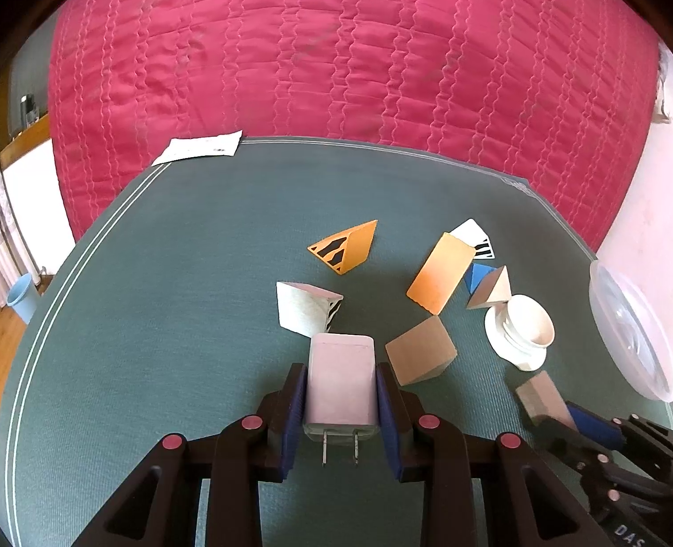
Tell me the distance from the viewpoint to the white plug adapter at (342,384). Measure in mm. A rough figure will do.
Answer:
104
Tell me the distance from the viewpoint to the paper sheet at (199,147). Measure in mm. A rough figure will do.
Answer:
390
Tell me the distance from the viewpoint to the green table at (164,298). Measure in mm. A rough figure will do.
Answer:
174
Tell me the distance from the viewpoint to the red quilted cloth at (342,67). Measure in mm. A rough figure will do.
Answer:
389
